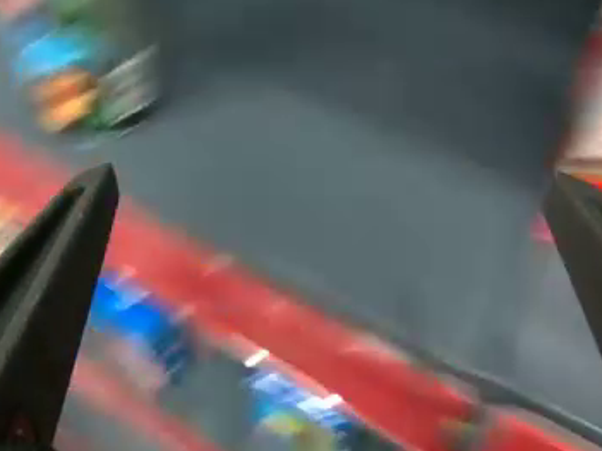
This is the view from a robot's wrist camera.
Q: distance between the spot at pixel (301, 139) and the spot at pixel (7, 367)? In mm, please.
264
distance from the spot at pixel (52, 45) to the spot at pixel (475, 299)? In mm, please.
244
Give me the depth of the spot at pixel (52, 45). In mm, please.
275
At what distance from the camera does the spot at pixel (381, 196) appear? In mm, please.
305
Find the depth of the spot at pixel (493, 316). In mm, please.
268
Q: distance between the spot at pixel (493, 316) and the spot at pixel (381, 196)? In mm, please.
84
